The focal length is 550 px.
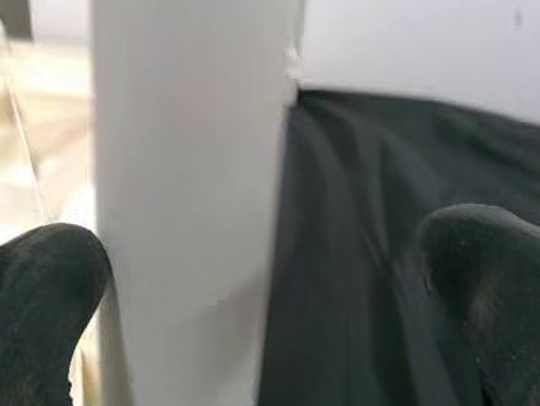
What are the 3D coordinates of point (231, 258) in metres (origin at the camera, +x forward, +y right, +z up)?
(0.101, -0.007, -0.010)

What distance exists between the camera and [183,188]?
92 mm

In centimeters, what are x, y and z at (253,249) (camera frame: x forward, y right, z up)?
(10.5, -0.3, -0.9)

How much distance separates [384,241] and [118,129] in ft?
0.926

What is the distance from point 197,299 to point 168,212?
18 mm

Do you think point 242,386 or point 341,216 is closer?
point 242,386

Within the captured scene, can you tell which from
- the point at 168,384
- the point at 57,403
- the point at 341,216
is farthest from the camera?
the point at 341,216

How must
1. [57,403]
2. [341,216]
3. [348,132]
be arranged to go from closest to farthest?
[57,403]
[341,216]
[348,132]

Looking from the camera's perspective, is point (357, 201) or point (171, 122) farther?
point (357, 201)

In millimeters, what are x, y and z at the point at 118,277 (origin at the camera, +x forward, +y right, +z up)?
(100, -28, -14)

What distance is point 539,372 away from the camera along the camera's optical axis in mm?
73

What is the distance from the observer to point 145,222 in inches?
3.73

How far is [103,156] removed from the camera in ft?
0.315

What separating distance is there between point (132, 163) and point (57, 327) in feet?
0.099

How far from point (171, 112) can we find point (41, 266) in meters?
0.031

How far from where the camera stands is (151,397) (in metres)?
0.105

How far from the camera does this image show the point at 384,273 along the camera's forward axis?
0.316 meters

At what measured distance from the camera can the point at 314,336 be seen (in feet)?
0.842

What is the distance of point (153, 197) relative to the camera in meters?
0.093

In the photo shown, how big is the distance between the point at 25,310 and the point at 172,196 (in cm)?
3.3

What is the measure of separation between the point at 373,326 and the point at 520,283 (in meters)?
0.197

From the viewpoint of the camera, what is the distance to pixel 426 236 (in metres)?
0.105

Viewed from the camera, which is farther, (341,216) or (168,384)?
(341,216)
